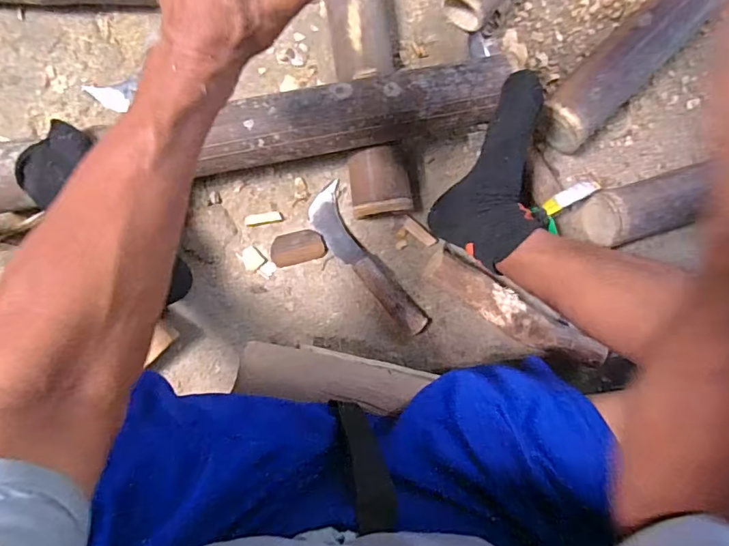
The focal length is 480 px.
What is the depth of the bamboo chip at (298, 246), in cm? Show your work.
Edges: (270, 256), (325, 242)
Real size parallel to the image plane ≈ 7.9 cm
Size in the image = √((325 − 270)² + (256 − 242)²) = 57 px
Depth = focal length × real size / size in the image = 480 × 7.9 / 57 = 66.5 cm
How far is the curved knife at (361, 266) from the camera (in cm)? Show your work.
Edges: (319, 193), (414, 335)
Real size parallel to the image plane ≈ 24.0 cm
Size in the image = √((414 − 319)² + (335 − 193)²) = 171 px
Depth = focal length × real size / size in the image = 480 × 24.0 / 171 = 67.4 cm
